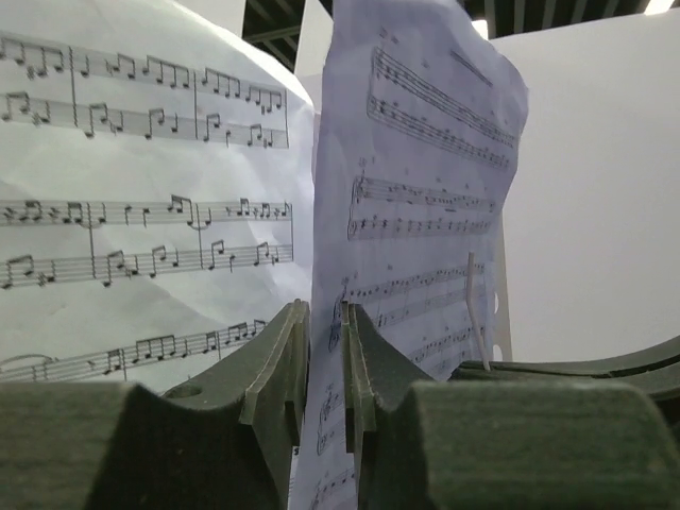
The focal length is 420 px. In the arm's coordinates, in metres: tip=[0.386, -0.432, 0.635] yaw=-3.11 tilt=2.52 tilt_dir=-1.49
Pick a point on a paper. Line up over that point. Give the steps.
Paper: pixel (423, 114)
Going straight down, the gripper lands at: (321, 392)
Gap right in the image ≈ 0.035 m
Gap up in the image ≈ 0.008 m
Image right, in the arm's axes = (cos(yaw), sin(yaw)) = (cos(-3.11), sin(-3.11)) = (-1.000, -0.032)
Image up, in the arm's axes = (-sin(yaw), cos(yaw)) = (0.032, -1.000)
Move = gap right · image right + gap up · image up = 0.035 · (-1.000, -0.032) + 0.008 · (0.032, -1.000) = (-0.035, -0.009) m
Target = tip + move = (0.386, -0.432) + (-0.035, -0.009) = (0.351, -0.441) m
Length of the move = √((-0.035)² + (-0.009)²) = 0.036 m
Already lined up (within 0.02 m)? 0.036 ≥ 0.02, so no
